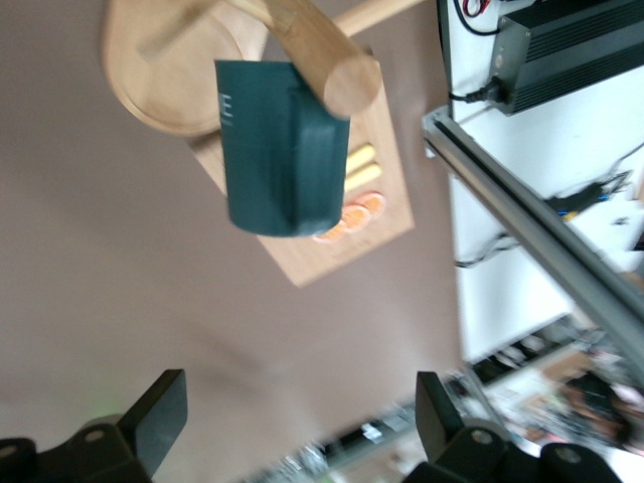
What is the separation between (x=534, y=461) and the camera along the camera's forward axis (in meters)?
0.100

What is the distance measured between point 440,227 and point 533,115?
25.1 cm

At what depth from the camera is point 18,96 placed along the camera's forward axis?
356 millimetres

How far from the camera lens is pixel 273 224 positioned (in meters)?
0.209

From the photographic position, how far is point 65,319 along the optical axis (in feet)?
1.886

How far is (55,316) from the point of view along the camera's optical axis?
1.845ft

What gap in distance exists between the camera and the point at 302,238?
2.028 ft

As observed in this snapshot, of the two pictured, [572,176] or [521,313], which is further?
[521,313]

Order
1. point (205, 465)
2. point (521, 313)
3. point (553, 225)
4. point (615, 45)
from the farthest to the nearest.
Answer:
point (521, 313), point (205, 465), point (615, 45), point (553, 225)

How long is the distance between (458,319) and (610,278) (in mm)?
826

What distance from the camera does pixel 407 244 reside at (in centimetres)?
76.5

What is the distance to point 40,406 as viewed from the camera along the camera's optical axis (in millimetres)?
702

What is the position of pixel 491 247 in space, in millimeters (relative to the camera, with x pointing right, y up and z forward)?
(386, -3, 902)

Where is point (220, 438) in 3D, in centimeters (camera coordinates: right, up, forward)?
(-30.3, -55.9, 112.6)

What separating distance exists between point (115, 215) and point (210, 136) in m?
0.159

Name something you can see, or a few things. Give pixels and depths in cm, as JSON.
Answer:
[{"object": "cup", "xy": [277, 151], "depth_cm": 18.6}, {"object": "post", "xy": [327, 60], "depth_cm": 14.3}]

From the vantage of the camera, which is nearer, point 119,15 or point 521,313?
point 119,15

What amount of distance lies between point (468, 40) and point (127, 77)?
407mm
